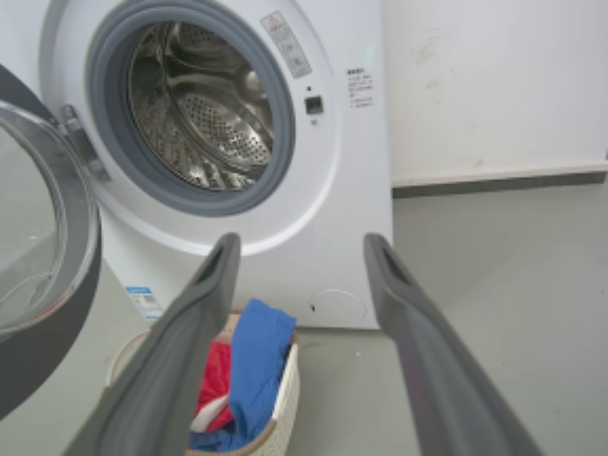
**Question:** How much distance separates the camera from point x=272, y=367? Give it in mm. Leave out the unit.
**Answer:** 471

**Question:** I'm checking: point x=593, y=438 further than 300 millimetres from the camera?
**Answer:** Yes.

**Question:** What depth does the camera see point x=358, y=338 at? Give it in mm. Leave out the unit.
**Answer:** 679

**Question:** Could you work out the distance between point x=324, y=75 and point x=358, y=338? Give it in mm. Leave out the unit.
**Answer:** 522

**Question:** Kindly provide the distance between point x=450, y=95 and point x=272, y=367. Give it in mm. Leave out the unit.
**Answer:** 883

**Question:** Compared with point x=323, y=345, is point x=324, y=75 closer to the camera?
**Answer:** Yes.

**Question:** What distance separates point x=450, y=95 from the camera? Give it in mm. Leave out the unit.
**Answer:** 916

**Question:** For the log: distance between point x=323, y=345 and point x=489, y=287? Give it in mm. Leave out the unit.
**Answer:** 406

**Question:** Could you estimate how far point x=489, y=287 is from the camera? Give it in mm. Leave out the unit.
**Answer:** 732

